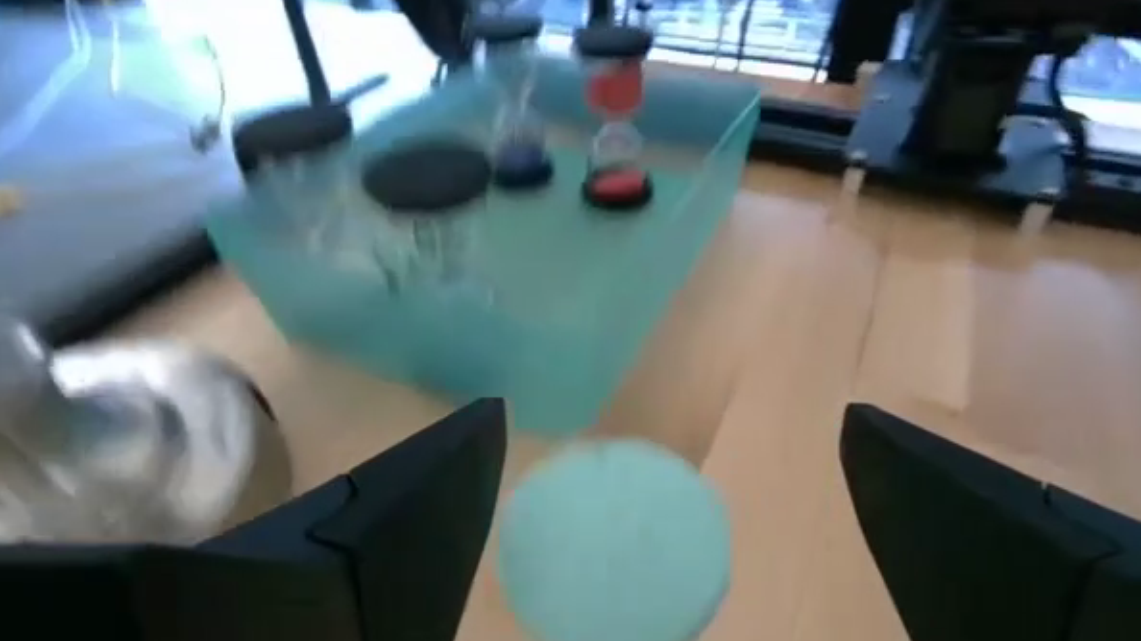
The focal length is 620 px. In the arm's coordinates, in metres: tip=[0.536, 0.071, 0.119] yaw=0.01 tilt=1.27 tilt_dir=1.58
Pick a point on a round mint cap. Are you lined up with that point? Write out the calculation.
Round mint cap: pixel (611, 542)
Going straight down, the gripper lands at: (663, 498)
Offset right in the picture ≈ -0.010 m
Offset up in the picture ≈ -0.010 m
Picture right, in the arm's axes = (cos(yaw), sin(yaw)) = (cos(0.01), sin(0.01)) = (1.000, 0.010)
Picture up, in the arm's axes = (-sin(yaw), cos(yaw)) = (-0.010, 1.000)
Move = offset right · picture right + offset up · picture up = -0.010 · (1.000, 0.010) + (-0.010) · (-0.010, 1.000) = (-0.010, -0.010) m
New position = tip + move = (0.536, 0.071) + (-0.010, -0.010) = (0.526, 0.061) m
Distance to move = √((-0.010)² + (-0.010)²) = 0.014 m
Lined up (within 0.02 m)? 0.014 < 0.02, so yes
